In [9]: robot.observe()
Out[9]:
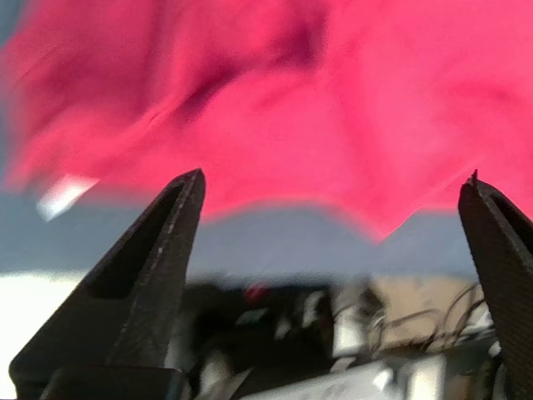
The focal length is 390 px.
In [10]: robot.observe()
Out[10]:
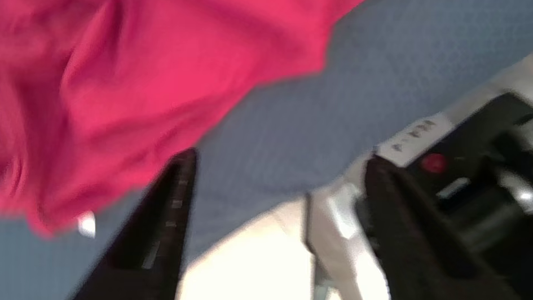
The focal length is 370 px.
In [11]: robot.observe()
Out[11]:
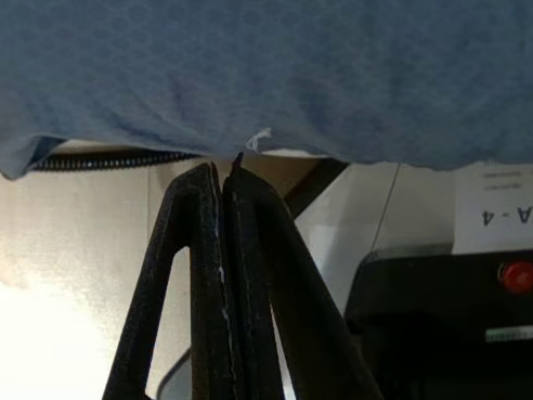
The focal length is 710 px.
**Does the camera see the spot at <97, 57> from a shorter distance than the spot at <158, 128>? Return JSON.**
{"estimate": true}

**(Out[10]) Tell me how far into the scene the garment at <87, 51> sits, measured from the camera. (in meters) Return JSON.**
{"estimate_m": 0.178}

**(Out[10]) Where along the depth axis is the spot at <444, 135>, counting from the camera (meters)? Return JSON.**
{"estimate_m": 0.518}

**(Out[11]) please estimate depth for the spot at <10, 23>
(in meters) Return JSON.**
{"estimate_m": 0.232}

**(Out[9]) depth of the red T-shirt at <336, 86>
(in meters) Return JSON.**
{"estimate_m": 0.217}

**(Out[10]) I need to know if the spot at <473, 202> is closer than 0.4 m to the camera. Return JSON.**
{"estimate": false}

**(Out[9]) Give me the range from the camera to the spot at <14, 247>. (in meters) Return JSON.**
{"estimate_m": 0.215}

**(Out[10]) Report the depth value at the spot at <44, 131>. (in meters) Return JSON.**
{"estimate_m": 0.183}

